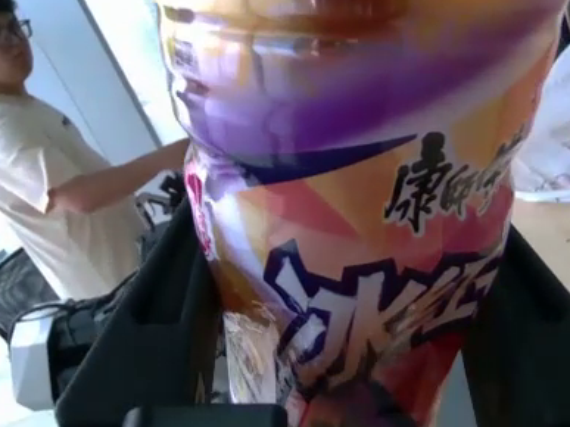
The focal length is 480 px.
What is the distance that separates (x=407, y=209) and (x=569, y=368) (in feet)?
0.11

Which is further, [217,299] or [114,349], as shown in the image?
[217,299]

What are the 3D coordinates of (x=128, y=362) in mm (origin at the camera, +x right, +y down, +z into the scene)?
(-23, 22, 74)

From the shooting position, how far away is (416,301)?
0.256ft

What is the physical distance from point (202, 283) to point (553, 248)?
475 millimetres

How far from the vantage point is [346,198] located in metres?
0.07

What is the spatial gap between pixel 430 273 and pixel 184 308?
0.04m

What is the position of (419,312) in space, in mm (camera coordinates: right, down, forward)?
(22, 16, 80)

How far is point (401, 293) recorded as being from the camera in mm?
77

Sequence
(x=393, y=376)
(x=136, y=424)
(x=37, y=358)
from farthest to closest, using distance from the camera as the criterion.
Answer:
1. (x=37, y=358)
2. (x=393, y=376)
3. (x=136, y=424)

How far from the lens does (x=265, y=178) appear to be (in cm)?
6.9

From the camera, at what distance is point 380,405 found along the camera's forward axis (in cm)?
9.1

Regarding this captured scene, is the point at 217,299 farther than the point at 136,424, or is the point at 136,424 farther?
the point at 217,299

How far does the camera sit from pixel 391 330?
0.08 metres

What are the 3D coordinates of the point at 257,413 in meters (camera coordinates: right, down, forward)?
(-0.003, 0.025, 0.063)

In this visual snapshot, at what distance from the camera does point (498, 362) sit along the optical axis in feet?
0.26

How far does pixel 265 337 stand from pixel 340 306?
0.02 metres

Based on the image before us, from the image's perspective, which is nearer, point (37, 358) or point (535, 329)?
point (535, 329)

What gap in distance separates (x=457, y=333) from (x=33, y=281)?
1874 millimetres

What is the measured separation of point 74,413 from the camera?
67 mm

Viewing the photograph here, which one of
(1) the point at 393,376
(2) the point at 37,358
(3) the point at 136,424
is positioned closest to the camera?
(3) the point at 136,424

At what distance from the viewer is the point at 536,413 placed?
0.07 m
